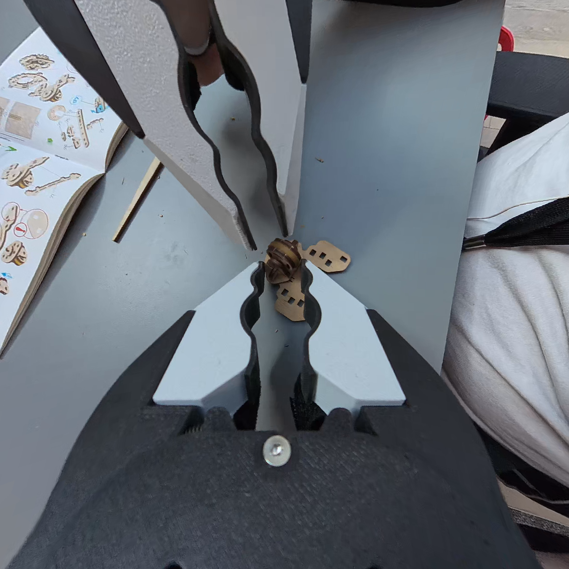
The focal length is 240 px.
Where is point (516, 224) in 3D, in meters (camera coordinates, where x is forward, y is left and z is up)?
(0.163, -0.158, 0.041)

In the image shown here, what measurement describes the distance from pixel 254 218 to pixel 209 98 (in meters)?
0.114

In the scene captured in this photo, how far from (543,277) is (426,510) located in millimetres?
193

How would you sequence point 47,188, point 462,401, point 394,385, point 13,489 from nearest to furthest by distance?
point 394,385
point 13,489
point 47,188
point 462,401

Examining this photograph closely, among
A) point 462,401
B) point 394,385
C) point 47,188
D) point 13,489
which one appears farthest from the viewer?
point 462,401

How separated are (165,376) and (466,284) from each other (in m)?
0.225

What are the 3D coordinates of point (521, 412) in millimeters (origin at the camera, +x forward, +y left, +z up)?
(179, -177, -96)

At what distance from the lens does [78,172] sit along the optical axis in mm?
182

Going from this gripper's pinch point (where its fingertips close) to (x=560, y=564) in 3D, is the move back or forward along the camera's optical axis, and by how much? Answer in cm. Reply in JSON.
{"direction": "forward", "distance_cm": 4.0}

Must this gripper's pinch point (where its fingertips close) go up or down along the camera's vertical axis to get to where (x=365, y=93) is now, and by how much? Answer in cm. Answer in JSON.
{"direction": "up", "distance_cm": 13.4}

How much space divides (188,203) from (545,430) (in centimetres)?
30.6

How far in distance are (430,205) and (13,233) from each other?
29.4 centimetres

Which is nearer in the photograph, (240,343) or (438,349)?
(240,343)

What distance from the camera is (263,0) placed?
8.3cm

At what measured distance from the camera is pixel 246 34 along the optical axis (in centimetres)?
8.6

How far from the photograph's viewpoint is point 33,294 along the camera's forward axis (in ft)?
0.557

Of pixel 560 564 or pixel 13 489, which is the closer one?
pixel 13 489

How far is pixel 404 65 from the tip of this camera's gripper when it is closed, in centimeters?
18.8

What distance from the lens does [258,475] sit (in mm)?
47

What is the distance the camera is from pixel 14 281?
166mm

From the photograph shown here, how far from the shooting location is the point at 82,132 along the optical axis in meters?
0.187

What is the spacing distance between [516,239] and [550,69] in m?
0.344

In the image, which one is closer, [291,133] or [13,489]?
[291,133]

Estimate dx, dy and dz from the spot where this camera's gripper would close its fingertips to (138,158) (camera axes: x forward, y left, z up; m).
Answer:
(0.035, 0.114, 0.085)

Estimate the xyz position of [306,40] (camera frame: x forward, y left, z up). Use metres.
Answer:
(0.091, -0.009, 0.093)

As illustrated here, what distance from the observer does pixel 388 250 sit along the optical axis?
16.0 cm

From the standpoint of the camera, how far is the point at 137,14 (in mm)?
78
